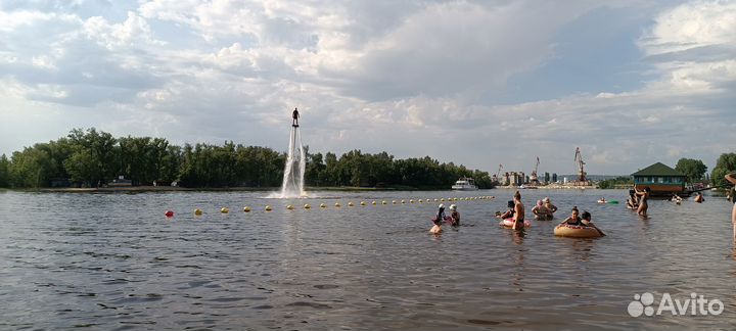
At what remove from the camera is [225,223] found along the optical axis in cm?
4191

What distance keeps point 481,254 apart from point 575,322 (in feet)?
36.1

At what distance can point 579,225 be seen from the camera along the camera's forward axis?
2994 cm

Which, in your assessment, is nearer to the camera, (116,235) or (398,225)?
(116,235)

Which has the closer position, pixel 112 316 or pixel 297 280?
pixel 112 316

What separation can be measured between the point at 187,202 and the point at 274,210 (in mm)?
25733

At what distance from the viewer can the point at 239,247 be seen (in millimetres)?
26016

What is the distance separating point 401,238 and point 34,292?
59.8ft

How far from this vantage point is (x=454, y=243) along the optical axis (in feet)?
89.7

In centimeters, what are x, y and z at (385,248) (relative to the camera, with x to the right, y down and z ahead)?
(81, 378, 2542)

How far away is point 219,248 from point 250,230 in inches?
400

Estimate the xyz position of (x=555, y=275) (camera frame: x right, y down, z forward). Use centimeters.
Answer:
(604, 354, 1802)

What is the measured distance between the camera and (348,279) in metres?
17.4

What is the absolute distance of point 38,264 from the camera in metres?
20.9

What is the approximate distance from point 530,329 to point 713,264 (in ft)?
41.6

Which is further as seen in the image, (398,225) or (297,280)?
(398,225)

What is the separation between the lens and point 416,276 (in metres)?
17.8

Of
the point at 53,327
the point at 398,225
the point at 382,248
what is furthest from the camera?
the point at 398,225

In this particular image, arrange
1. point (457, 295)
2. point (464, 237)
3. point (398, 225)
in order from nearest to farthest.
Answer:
point (457, 295)
point (464, 237)
point (398, 225)

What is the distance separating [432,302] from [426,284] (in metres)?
2.48

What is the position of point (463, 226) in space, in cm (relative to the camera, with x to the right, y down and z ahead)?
(659, 419, 3859)

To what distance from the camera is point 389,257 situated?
22.3 m

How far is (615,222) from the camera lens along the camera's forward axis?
4306 cm
